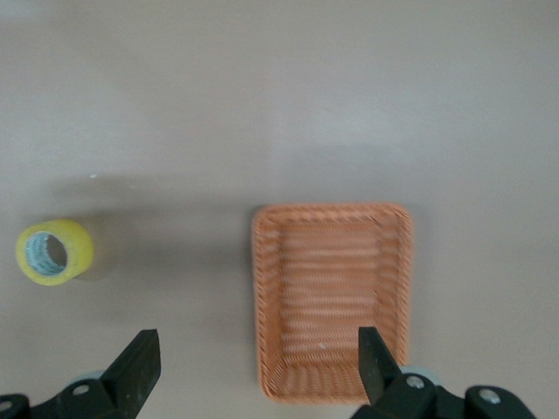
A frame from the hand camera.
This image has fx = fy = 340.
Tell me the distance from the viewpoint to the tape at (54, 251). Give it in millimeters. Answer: Around 614 millimeters.
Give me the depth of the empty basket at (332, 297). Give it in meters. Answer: Looks like 0.601 meters.
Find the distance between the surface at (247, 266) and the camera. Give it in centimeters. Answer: It's about 60.2 centimeters away.
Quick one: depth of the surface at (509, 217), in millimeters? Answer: 564 millimeters, roughly.
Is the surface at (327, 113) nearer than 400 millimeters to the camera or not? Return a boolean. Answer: false
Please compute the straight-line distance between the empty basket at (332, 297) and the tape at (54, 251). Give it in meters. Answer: About 0.512 meters.
